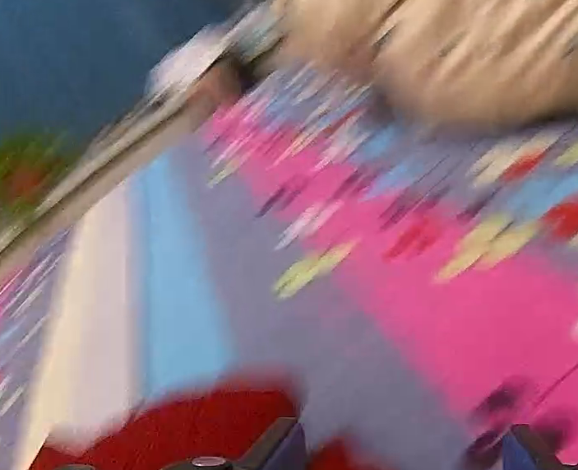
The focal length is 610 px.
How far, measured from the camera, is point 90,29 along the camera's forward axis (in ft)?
8.260

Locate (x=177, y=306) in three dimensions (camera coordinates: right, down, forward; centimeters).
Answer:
(-13.4, 8.2, 72.2)

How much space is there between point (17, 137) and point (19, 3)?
67.4 cm

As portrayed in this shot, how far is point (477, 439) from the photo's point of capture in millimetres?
305

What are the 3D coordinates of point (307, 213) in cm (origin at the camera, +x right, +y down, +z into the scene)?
(2.2, -2.5, 73.4)

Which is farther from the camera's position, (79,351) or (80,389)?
(79,351)

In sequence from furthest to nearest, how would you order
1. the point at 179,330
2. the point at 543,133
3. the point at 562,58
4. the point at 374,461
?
the point at 179,330
the point at 543,133
the point at 562,58
the point at 374,461

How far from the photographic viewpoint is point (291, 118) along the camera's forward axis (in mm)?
1177

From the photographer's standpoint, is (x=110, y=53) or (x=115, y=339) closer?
(x=115, y=339)

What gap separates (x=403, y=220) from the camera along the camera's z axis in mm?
582

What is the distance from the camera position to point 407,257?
517 millimetres

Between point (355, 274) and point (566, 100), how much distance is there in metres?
0.258

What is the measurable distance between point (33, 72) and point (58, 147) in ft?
1.610

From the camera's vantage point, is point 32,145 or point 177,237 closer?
point 177,237

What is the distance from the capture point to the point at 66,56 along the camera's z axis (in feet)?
8.307

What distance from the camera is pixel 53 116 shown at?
2.598 metres

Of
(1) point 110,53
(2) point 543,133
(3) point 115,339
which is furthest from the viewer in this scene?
(1) point 110,53

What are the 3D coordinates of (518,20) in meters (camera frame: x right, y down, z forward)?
(0.204, -0.202, 0.519)

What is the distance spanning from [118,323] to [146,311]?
6.0 cm

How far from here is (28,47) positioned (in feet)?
8.138

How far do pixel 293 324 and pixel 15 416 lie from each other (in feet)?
1.568

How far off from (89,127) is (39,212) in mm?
675

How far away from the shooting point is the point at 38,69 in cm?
251.9
